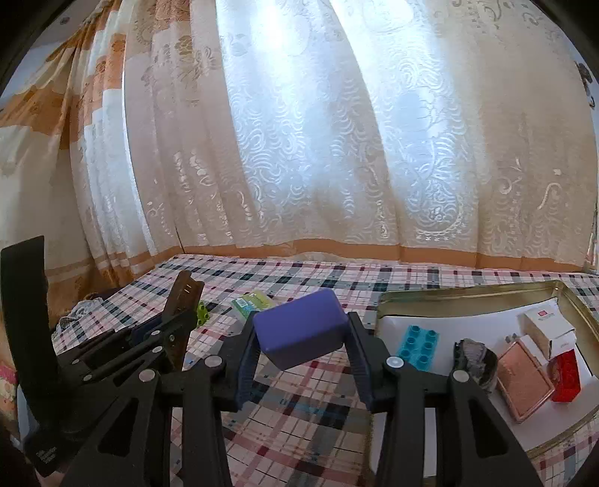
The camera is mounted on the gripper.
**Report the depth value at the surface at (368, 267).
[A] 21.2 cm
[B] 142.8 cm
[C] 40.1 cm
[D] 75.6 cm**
[C]

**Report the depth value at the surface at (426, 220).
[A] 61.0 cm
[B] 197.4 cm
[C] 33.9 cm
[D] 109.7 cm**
[C]

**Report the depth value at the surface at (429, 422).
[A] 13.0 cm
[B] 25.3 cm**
[A]

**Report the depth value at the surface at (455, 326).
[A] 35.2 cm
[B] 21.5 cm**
[B]

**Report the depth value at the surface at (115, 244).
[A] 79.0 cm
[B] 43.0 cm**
[A]

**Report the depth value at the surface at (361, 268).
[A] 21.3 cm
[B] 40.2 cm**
[B]

